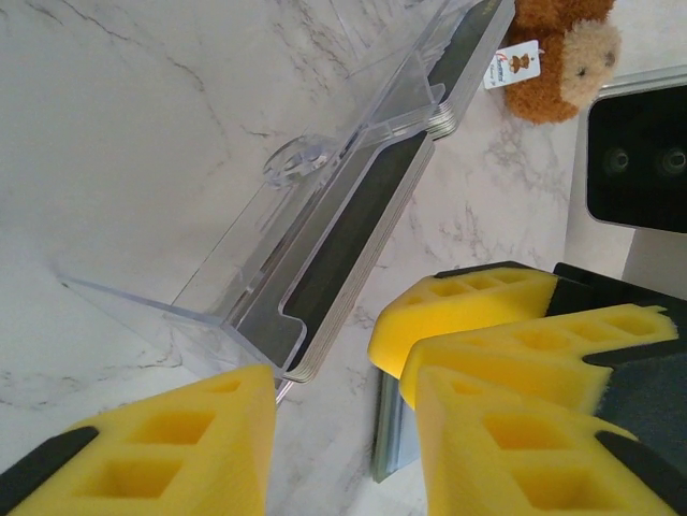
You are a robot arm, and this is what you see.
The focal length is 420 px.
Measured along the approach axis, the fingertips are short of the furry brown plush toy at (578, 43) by 37.2 cm.
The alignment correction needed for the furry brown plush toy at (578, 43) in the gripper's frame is 21.3 cm to the right and 5.4 cm up.
